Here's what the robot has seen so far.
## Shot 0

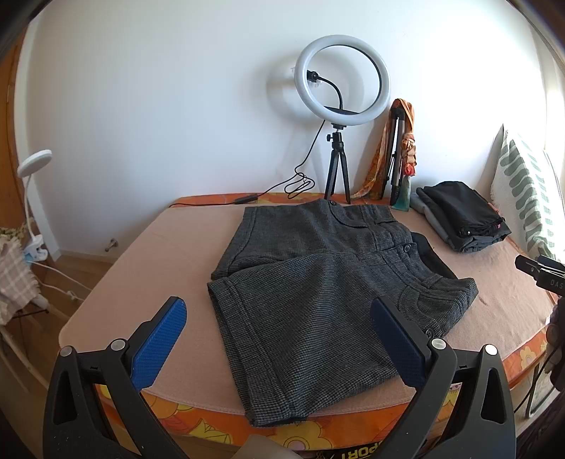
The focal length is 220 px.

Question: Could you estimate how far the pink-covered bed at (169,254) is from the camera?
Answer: 15.9 inches

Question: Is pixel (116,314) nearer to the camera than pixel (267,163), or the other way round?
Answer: pixel (116,314)

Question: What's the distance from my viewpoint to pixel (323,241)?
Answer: 14.7 inches

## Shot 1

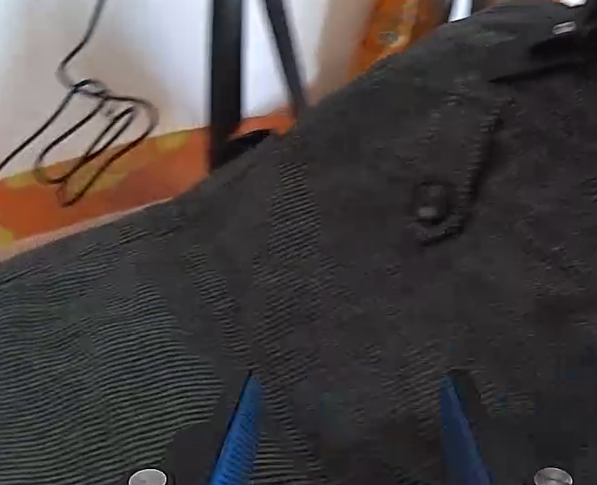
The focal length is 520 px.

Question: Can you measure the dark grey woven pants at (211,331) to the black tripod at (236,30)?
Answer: 6.2 inches

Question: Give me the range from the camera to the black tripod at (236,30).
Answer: 10.1 inches

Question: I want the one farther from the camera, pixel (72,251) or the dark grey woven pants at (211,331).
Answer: pixel (72,251)

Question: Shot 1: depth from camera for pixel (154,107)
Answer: 14.7 inches

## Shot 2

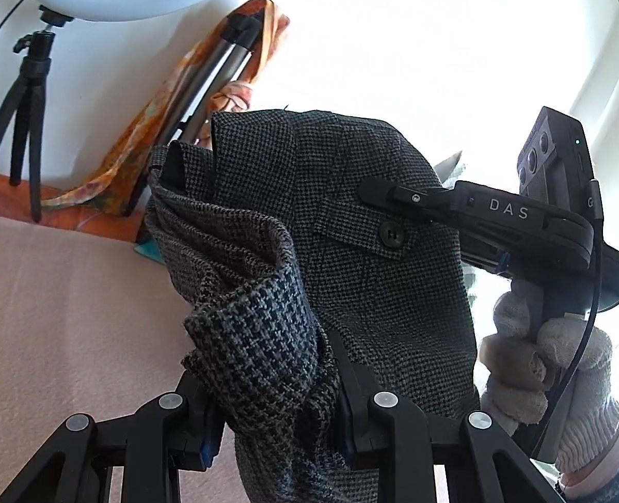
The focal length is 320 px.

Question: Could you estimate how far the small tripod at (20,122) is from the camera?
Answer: 7.6 inches

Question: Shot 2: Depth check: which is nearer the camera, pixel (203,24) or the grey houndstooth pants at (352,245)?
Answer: the grey houndstooth pants at (352,245)

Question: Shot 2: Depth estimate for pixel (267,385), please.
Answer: 3.2 inches

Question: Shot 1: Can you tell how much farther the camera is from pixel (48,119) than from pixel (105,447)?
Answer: 6.8 inches

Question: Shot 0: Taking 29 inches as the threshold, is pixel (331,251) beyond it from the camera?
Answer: no

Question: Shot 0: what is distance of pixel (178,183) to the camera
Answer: 25.2 inches

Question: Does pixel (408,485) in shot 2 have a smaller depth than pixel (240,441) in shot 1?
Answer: yes

